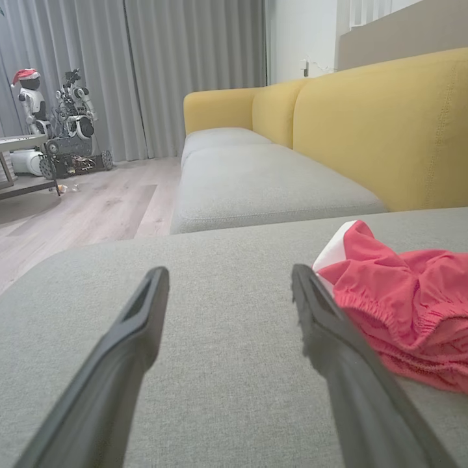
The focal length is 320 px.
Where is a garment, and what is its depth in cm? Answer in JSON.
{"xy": [437, 306], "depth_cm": 25.8}
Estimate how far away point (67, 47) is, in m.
3.266
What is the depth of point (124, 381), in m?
0.069
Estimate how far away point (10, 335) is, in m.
0.358
